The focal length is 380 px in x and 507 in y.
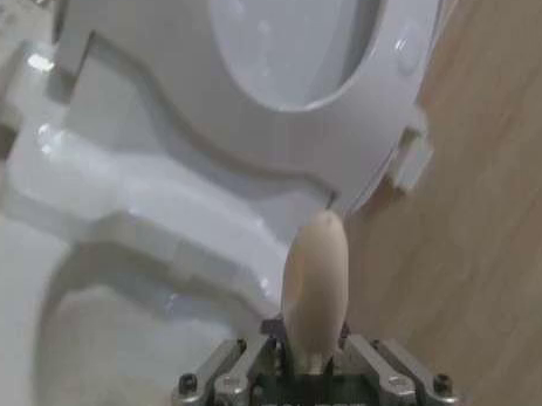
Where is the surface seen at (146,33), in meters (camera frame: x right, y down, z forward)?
(-0.120, -0.123, 0.373)

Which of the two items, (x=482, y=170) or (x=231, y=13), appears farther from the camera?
(x=482, y=170)

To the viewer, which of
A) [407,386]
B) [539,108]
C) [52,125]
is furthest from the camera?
[539,108]

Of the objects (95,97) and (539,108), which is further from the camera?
(539,108)

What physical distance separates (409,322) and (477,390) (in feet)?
0.526

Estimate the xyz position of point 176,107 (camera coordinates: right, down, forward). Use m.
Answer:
(-0.104, -0.078, 0.419)

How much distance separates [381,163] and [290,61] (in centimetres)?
14.8

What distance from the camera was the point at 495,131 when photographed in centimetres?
69.1

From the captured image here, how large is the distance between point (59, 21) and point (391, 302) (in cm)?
67.0

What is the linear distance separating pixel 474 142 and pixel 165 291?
23.92 inches

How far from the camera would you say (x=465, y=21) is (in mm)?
825

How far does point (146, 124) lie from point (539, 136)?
0.625 m

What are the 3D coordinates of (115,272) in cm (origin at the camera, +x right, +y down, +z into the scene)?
(-18.7, 6.3, 46.1)

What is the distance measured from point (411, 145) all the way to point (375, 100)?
15.33 inches

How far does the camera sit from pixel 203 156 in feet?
1.526

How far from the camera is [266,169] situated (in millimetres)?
481

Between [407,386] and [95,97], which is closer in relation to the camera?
[407,386]

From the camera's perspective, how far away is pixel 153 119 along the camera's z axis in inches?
16.82

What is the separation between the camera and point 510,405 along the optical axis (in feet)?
1.767

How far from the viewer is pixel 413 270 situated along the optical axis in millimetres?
752

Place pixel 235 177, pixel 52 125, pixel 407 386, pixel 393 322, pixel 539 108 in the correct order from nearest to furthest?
pixel 407 386
pixel 52 125
pixel 235 177
pixel 539 108
pixel 393 322

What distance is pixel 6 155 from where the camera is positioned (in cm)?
37.4

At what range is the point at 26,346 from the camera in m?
0.287
